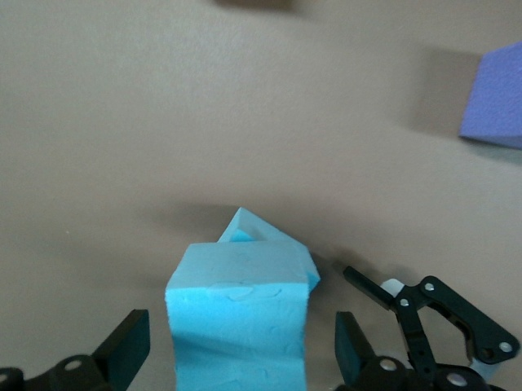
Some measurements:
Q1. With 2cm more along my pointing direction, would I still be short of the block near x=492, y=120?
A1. yes

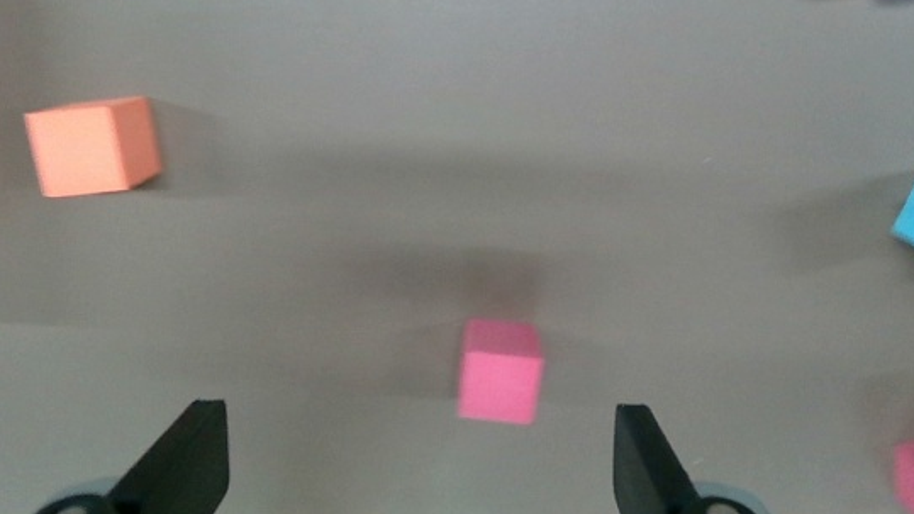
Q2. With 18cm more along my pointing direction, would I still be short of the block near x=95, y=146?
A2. yes

